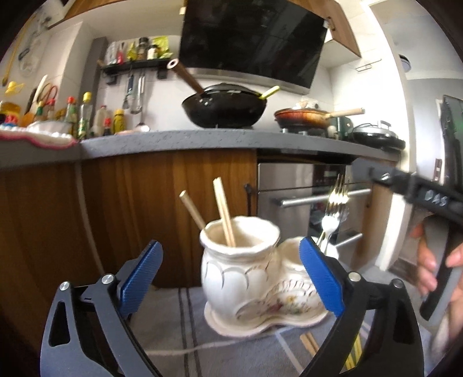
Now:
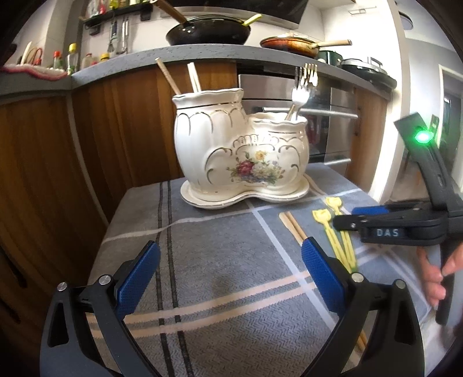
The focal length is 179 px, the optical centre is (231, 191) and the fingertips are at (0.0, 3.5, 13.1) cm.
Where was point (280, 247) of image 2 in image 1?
[299, 368]
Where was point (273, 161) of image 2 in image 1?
[302, 303]
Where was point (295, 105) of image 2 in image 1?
[325, 232]
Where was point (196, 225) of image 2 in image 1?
[222, 350]
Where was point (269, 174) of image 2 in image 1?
[296, 311]
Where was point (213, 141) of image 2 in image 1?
[247, 296]
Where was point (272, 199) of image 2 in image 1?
[295, 325]
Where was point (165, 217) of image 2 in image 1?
[190, 338]
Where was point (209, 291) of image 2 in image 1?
out of view
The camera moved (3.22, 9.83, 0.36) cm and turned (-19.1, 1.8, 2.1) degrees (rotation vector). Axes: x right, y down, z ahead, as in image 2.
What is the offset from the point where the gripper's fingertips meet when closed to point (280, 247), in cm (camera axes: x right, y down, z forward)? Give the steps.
In image 1: (299, 368)
Lens distortion: too large to triangulate
Depth by eye ≈ 18.1 cm
Right of the camera ≈ 5.2 cm
Down from the camera ≈ 6.0 cm
From the fingertips = (right, down, depth) - fingertips = (5.2, 6.0, 18.1) - (0.0, 3.5, 13.1) = (5.2, 2.5, 5.0) cm
Would the fingertips close on that exact spot? no
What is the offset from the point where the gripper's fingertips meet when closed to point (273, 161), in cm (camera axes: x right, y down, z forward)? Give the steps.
In image 1: (302, 303)
Lens distortion: too large to triangulate
Depth by eye ≈ 19.7 cm
Right of the camera = (x - centre x) × depth / focal length = (273 - 231) × 19.7 / 179 = 4.6 cm
Down from the camera = (y - centre y) × depth / focal length = (161 - 191) × 19.7 / 179 = -3.3 cm
From the fingertips = (right, down, depth) - fingertips = (4.6, -3.3, 19.7) - (0.0, 3.5, 13.1) = (4.6, -6.8, 6.6) cm
Would the fingertips close on that exact spot? no
